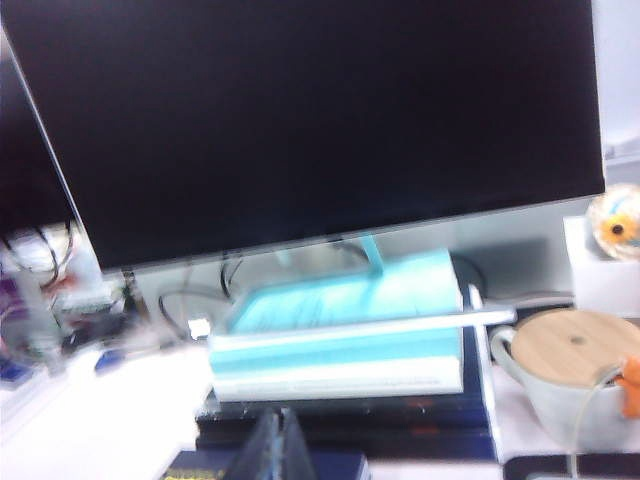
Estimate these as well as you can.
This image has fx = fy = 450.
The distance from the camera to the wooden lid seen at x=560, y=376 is 34.8 cm.
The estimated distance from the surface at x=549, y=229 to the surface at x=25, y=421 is 75.1 cm.
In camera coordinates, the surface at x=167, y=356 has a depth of 70.8 cm.
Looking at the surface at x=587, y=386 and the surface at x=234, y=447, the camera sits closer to the surface at x=587, y=386.
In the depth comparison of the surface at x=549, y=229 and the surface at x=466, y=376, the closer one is the surface at x=466, y=376.
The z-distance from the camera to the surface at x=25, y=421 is 62.8 cm.
